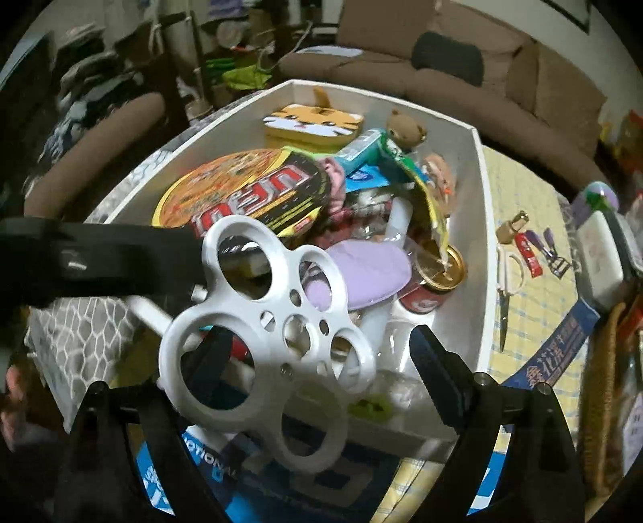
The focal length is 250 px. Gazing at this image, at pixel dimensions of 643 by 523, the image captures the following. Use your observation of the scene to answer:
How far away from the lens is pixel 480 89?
0.81 meters

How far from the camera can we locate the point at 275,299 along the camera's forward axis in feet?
0.34

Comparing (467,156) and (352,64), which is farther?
(352,64)

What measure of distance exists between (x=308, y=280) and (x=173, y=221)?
122 mm

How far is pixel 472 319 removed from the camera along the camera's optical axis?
0.490 ft

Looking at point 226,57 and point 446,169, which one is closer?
point 446,169

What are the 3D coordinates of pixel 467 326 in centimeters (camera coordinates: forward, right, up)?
(15.3, 10.6, -4.7)

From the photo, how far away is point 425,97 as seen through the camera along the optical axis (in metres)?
0.77

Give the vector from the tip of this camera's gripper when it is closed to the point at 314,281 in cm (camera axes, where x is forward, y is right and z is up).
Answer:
(3.1, -0.4, 2.3)

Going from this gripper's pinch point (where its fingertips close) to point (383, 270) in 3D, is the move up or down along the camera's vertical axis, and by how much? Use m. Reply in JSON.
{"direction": "up", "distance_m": 0.029}

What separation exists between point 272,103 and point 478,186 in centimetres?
31.2

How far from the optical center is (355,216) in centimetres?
22.6

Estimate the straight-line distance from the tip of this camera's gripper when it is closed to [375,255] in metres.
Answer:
0.08

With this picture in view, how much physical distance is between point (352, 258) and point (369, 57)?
1.22 meters

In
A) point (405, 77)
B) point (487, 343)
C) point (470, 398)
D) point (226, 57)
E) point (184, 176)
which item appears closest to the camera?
point (470, 398)

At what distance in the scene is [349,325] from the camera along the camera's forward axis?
135 millimetres

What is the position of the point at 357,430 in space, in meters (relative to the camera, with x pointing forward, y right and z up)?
(0.099, 0.018, -0.082)

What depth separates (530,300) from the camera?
9.51 inches

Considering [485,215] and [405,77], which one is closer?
[485,215]

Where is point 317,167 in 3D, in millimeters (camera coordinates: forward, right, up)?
(223, -2, 87)

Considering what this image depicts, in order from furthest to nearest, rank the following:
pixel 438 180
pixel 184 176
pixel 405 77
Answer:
pixel 405 77 > pixel 438 180 > pixel 184 176

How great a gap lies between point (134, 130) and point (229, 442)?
1.01 m

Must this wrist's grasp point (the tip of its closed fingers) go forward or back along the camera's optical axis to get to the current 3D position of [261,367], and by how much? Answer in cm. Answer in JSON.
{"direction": "back", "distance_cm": 4.3}

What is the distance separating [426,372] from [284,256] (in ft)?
0.27

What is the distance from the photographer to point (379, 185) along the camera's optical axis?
0.25 m

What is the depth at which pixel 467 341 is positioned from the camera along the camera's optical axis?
0.14 meters

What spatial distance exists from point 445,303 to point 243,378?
191mm
